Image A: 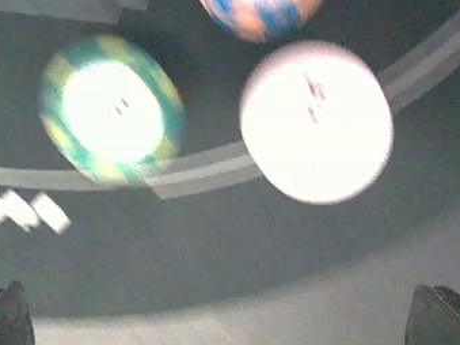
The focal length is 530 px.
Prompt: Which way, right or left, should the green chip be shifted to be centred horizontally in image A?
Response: Right

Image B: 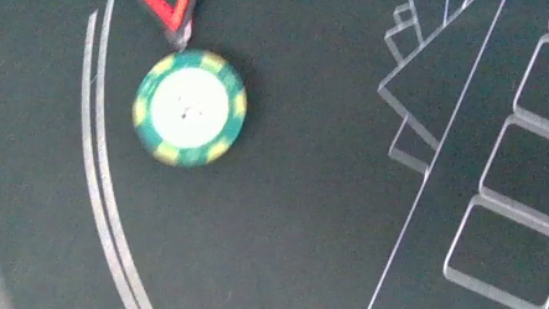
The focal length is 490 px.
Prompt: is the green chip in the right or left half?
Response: Left

